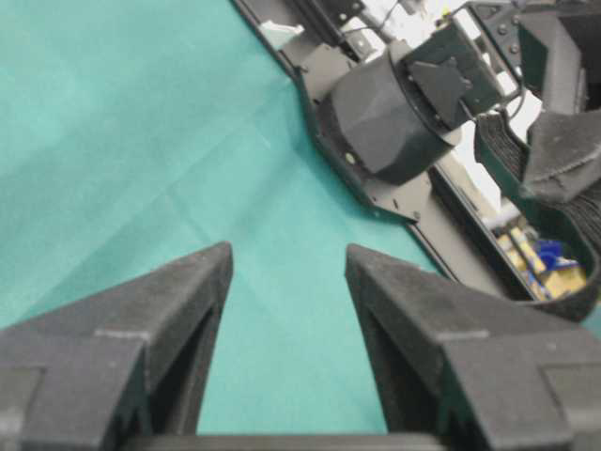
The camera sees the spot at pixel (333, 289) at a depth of 50.9 cm.
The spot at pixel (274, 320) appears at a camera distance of 43.3 cm.
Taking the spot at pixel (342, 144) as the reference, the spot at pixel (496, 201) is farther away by 58.6 cm.
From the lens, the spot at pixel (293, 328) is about 44.5 cm away.
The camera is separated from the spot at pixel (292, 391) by 41.3 cm.
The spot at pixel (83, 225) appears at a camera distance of 34.3 cm.
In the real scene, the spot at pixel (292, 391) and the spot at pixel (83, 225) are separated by 17.7 cm, point to point.
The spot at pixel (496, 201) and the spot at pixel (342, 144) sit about 68.0 cm from each other.
